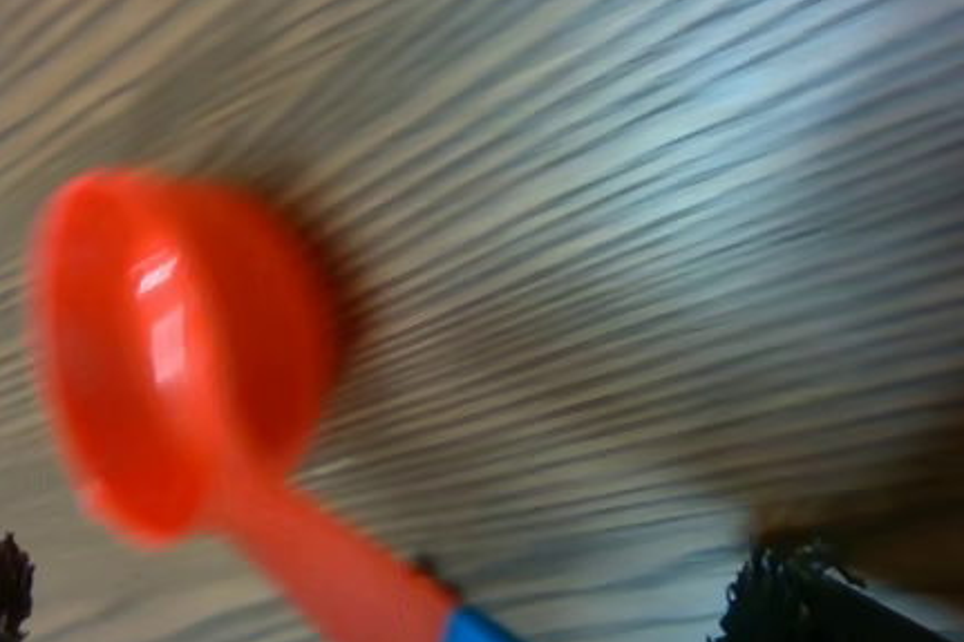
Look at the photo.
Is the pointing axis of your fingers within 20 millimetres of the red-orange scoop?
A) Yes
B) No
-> B) No
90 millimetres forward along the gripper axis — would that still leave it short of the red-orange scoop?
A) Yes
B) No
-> B) No
